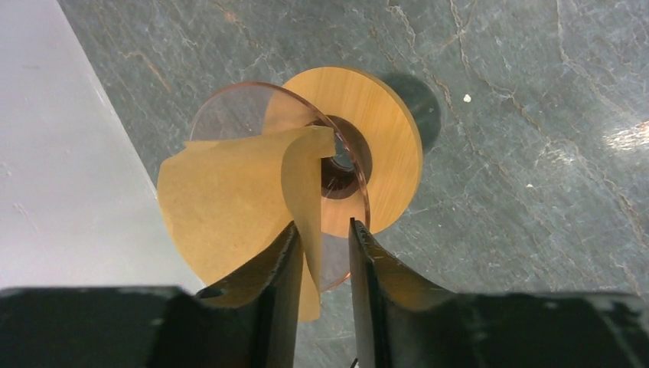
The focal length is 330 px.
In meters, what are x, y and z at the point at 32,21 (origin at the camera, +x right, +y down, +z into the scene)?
(-0.479, -0.262, 0.529)

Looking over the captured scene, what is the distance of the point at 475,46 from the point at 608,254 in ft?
0.718

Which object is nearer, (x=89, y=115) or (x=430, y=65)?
(x=430, y=65)

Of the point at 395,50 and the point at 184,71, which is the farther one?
the point at 184,71

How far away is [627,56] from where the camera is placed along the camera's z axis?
24.0cm

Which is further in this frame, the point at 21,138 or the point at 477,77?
the point at 21,138

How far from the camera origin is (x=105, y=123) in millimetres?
579

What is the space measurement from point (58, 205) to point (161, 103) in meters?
0.220

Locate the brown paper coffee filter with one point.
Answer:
(230,198)

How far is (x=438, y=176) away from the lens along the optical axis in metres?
0.342

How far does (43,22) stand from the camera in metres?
0.540

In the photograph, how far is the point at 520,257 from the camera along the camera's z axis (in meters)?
0.330

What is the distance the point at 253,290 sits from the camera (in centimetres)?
7.4

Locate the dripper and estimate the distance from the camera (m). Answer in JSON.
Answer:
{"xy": [382, 138], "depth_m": 0.204}

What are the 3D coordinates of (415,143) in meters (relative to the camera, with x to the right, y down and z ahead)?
(0.050, -0.024, 0.196)

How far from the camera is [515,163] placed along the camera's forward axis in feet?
0.991

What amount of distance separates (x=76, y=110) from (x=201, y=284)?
37.8 cm

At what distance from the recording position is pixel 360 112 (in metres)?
0.205

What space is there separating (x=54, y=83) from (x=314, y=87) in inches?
21.70
